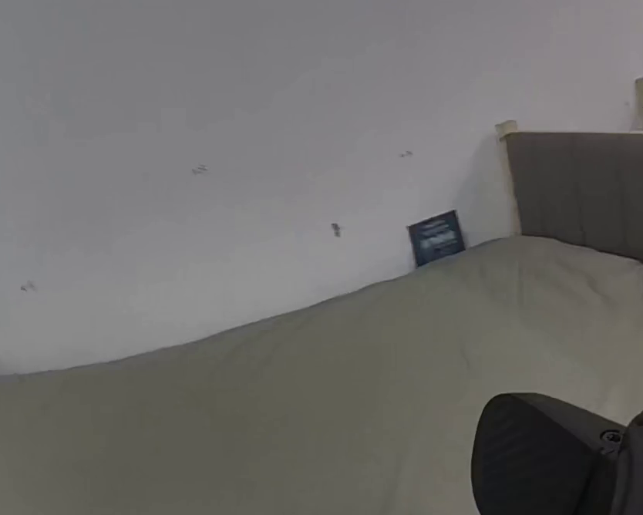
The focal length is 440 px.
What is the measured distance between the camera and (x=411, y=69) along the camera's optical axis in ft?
4.118

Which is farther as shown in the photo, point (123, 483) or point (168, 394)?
point (168, 394)

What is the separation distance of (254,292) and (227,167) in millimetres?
383

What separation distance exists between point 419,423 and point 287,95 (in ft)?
3.039

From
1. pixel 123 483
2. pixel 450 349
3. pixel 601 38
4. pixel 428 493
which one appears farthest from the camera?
pixel 601 38

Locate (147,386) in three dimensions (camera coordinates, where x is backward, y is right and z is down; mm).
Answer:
(-1005, -414, 333)

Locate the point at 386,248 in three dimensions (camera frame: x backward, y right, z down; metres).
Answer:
(-1.370, 0.204, -0.024)

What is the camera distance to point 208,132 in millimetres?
1172

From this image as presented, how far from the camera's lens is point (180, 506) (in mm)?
609

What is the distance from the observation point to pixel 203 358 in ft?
3.616

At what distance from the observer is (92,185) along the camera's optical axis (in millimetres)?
1133

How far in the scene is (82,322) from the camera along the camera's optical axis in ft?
4.017

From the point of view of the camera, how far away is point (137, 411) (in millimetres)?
896

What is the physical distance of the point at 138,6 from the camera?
1032 mm

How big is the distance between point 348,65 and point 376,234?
51.9 cm

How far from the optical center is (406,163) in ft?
4.335

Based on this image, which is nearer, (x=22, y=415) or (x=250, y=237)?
(x=22, y=415)

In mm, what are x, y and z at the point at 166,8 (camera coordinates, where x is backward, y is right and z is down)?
(-1053, -426, -708)

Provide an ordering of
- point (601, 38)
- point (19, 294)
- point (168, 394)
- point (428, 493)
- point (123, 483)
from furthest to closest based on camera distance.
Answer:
point (601, 38) → point (19, 294) → point (168, 394) → point (123, 483) → point (428, 493)

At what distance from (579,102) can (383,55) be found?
0.820 meters

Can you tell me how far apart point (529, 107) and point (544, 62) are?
0.608 feet

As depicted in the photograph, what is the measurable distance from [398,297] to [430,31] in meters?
0.817
